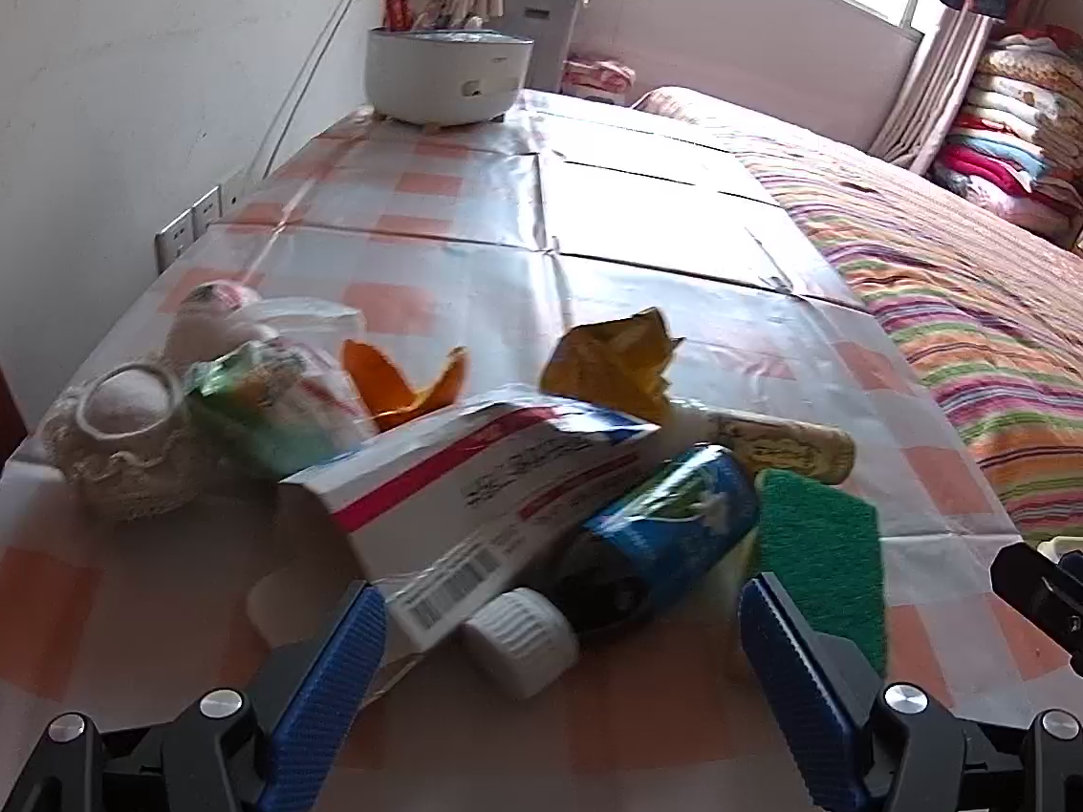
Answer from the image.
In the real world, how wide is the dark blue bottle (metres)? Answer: 0.036
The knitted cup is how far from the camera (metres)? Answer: 0.165
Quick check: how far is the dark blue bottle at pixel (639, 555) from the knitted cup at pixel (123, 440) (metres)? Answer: 0.182
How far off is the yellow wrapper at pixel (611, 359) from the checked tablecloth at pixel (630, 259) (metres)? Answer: 0.213
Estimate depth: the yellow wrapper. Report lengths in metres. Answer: 0.252
